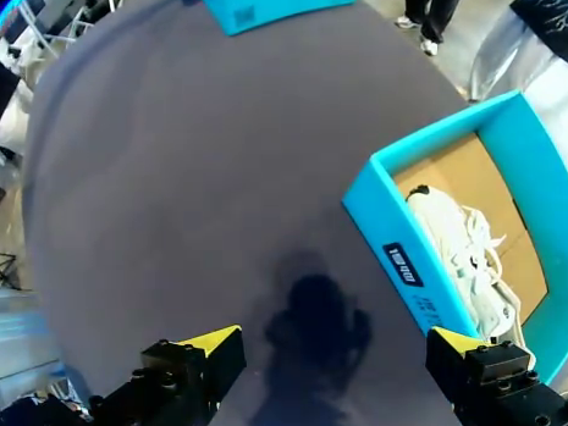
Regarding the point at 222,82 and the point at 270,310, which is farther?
the point at 222,82

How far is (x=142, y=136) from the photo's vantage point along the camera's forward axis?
38.7 cm

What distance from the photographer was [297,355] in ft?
0.994

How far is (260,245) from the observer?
337mm

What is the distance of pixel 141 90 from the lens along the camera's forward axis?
41.3 centimetres

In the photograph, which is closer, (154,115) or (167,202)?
(167,202)

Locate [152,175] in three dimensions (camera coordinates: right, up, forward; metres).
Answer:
(-0.212, 0.063, 0.369)

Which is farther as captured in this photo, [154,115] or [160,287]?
[154,115]

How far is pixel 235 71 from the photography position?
0.404 metres

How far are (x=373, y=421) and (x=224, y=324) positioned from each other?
264 mm

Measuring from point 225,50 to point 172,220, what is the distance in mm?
328

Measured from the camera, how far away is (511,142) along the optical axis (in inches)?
11.10

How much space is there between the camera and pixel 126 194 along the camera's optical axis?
1.200 feet

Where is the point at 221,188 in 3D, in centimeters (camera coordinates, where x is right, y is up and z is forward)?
(-8.9, 3.5, 35.7)

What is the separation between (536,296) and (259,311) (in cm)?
49.4

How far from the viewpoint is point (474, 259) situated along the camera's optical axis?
0.226m

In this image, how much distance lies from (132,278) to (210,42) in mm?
454
